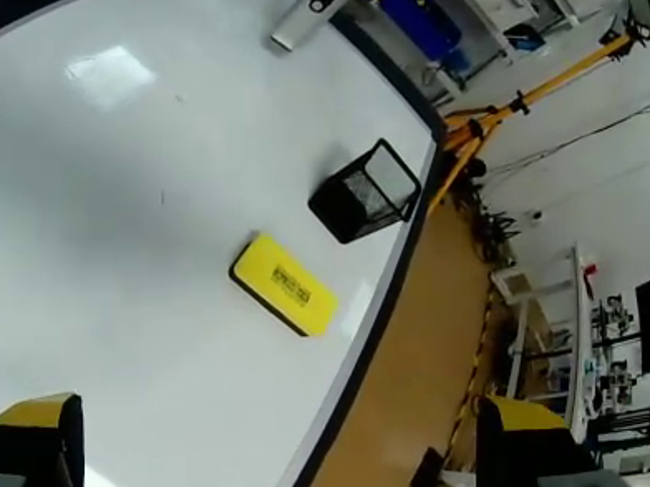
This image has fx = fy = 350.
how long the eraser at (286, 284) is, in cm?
11.6

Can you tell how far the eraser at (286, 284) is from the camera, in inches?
13.2

